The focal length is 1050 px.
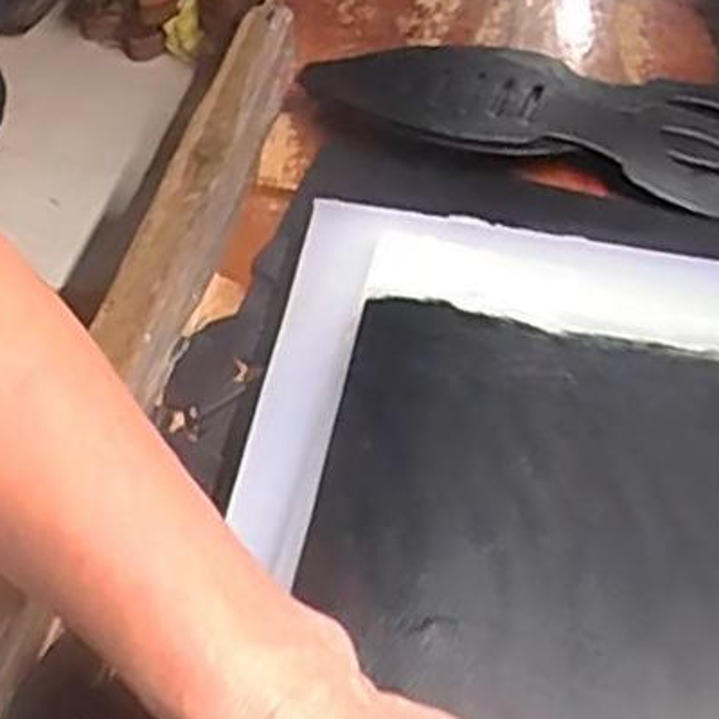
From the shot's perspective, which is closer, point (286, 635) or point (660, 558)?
point (286, 635)

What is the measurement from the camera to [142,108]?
104.5cm

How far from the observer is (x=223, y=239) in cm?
57.7

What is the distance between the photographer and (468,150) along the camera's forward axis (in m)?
0.634

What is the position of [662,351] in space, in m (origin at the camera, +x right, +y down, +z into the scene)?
(0.139, -0.004, 0.488)

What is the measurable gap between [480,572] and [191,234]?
26.5 centimetres

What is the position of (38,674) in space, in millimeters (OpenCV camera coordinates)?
(-119, 117, 388)

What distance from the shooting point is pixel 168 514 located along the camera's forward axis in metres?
0.310

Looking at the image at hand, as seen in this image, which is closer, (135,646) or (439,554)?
(135,646)

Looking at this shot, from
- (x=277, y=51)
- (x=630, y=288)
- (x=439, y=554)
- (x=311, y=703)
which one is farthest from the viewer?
(x=277, y=51)

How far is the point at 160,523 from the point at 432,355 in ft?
0.641

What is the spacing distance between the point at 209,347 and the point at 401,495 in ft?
0.531

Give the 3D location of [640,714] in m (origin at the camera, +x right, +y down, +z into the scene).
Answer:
(0.093, 0.117, 0.349)

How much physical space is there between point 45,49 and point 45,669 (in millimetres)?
870

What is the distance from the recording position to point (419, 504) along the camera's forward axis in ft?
1.310

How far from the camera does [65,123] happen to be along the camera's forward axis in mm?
1009

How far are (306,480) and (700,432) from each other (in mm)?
171

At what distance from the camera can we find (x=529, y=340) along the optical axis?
482 millimetres

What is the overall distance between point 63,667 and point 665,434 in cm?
26.0

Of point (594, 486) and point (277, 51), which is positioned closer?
point (594, 486)

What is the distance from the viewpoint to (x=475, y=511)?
40.1cm

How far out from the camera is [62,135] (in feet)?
3.257

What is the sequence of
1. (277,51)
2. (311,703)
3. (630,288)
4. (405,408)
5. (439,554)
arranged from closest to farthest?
(311,703), (439,554), (405,408), (630,288), (277,51)
